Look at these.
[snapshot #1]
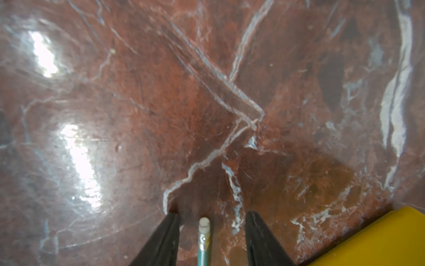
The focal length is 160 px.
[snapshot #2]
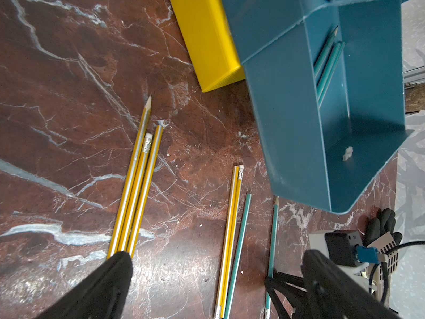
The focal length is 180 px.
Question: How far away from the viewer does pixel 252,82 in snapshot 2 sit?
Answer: 6 inches.

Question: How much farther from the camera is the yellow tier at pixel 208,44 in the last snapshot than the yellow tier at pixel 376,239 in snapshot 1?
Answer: 2 inches.

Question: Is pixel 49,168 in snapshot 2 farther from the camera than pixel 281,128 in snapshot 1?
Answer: Yep.

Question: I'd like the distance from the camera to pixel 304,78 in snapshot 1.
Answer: 3 inches.

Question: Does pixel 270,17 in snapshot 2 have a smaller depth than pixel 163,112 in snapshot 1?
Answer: Nope.

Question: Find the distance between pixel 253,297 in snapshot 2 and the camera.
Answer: 10 inches.

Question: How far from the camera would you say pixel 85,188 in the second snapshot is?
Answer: 7 inches.

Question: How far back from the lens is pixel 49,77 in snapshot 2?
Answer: 6 inches.

